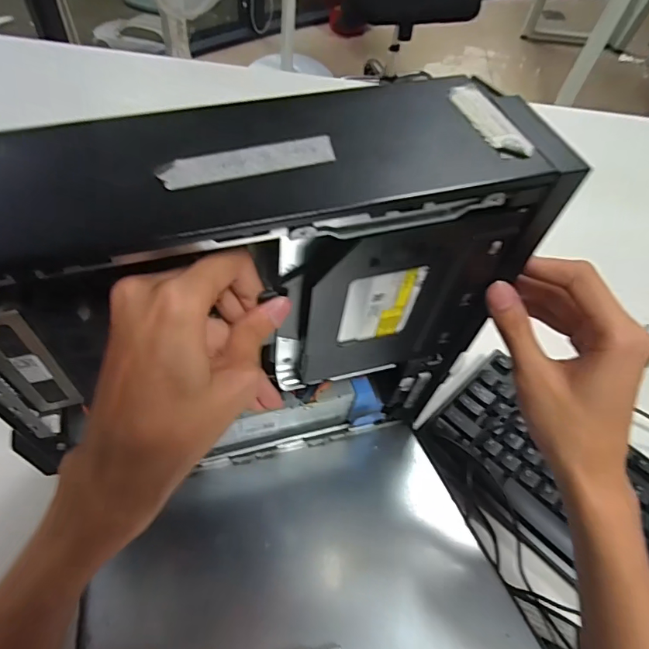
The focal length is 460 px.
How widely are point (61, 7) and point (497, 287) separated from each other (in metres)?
1.92

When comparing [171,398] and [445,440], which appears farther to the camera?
[445,440]

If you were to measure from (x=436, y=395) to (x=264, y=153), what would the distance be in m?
0.35

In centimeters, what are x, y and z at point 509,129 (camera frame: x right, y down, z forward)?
(9.0, -9.6, 24.4)

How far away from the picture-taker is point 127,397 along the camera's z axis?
18.6cm

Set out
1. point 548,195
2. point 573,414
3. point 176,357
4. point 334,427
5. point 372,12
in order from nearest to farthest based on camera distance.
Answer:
point 176,357 → point 548,195 → point 573,414 → point 334,427 → point 372,12

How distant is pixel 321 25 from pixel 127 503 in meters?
2.43

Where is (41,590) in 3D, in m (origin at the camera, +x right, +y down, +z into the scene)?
(-0.131, 0.123, 0.192)

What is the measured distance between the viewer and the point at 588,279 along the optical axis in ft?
0.91

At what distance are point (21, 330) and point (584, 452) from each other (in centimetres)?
31.0

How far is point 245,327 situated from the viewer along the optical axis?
0.787 feet

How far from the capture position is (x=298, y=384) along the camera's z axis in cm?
32.8

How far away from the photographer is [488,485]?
40.5 centimetres

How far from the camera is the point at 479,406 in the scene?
1.468 ft

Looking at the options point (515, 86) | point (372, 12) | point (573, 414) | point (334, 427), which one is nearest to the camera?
point (573, 414)

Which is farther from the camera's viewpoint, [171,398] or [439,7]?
[439,7]

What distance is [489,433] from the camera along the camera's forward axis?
0.44 meters

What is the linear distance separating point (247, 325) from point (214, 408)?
0.06 meters

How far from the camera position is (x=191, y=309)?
0.19 metres

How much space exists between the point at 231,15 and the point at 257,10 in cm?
11.2

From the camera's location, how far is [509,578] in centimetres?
38.5

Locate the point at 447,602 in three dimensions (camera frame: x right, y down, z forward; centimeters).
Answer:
(8.4, 19.7, 32.4)

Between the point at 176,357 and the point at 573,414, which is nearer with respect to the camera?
the point at 176,357
